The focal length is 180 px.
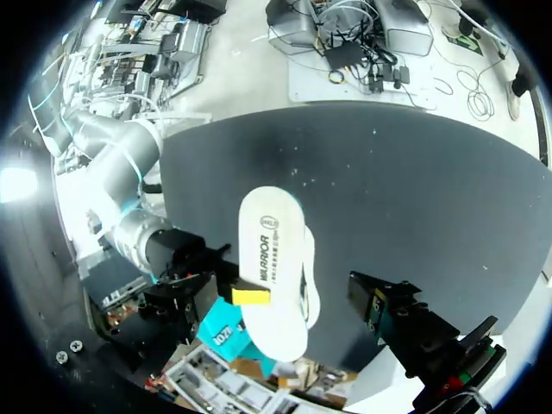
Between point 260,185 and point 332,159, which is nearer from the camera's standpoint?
point 332,159

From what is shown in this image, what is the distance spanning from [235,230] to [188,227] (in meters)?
0.24

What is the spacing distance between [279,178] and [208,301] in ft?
0.83

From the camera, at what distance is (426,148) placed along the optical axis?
17.7cm

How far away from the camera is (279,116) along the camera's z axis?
0.910 feet

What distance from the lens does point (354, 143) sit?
0.23 meters

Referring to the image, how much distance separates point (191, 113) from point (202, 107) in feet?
0.76

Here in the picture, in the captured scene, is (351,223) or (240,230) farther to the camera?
(351,223)

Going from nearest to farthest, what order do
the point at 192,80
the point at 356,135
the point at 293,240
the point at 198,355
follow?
the point at 293,240
the point at 356,135
the point at 192,80
the point at 198,355

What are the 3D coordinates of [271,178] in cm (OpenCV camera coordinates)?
(-1.7, -6.0, 32.3)

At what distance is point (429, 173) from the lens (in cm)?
18.4

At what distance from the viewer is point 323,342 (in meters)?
0.39

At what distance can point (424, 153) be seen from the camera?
0.592 ft

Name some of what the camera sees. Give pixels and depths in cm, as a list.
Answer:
- insole (272,260): 16.9 cm

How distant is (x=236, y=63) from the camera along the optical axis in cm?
104.9

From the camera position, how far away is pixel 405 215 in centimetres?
22.0

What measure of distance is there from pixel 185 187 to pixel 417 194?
1.826 ft

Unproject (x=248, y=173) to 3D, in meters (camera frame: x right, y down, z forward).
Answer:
(-0.062, -0.074, 0.346)
